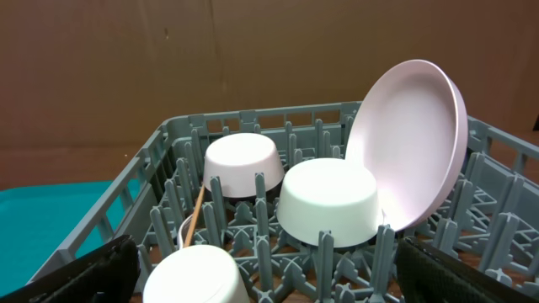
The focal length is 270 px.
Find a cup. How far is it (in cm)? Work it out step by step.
Pixel: (189, 273)
Opposite edges: (151, 273), (240, 273)
Size in pixels = 240 - 151 = 89 px
Actual size ~ 5.5 cm
Distance from the camera = focal length * actual size / size in pixels = 270 * 5.5 / 89 = 16.7 cm
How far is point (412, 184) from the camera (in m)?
0.283
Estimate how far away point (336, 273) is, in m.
0.274
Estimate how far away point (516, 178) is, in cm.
31.2
